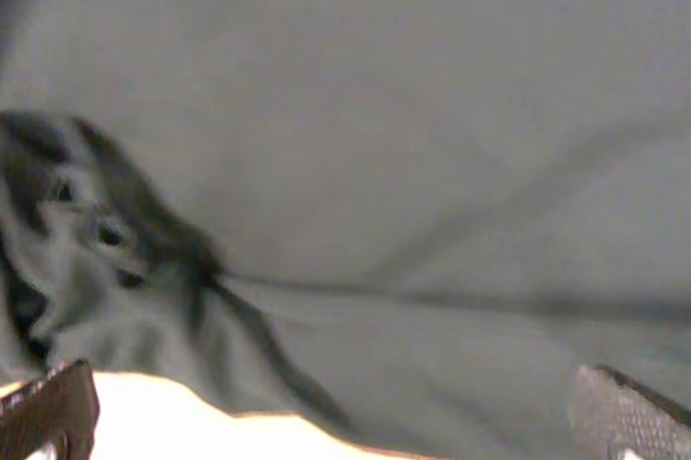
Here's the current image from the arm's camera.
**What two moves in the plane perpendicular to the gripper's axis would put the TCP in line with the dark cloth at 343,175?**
0.1 cm left, then 2.7 cm down.

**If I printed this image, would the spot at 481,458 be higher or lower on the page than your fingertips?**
Lower.

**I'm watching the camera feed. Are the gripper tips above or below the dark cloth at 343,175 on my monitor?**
Below.

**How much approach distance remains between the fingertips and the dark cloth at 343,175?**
17.9 cm.

